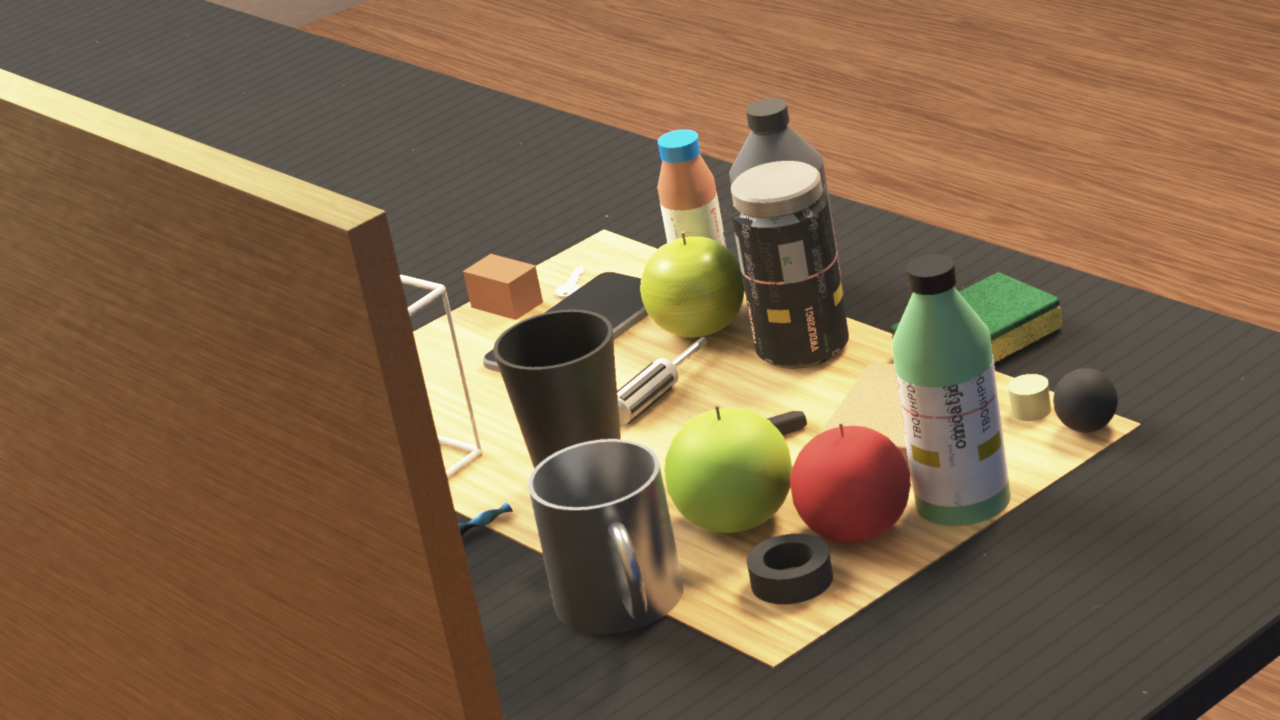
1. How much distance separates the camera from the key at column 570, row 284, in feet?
7.7 ft
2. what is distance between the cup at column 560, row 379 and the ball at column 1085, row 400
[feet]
1.1 ft
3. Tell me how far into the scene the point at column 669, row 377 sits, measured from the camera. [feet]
7.1 ft
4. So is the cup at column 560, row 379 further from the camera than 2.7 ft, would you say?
yes
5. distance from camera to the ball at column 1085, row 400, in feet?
6.6 ft
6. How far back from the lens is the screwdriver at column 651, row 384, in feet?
7.1 ft
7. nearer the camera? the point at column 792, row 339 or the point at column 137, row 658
the point at column 137, row 658
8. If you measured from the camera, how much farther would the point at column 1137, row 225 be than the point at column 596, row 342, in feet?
5.4 ft
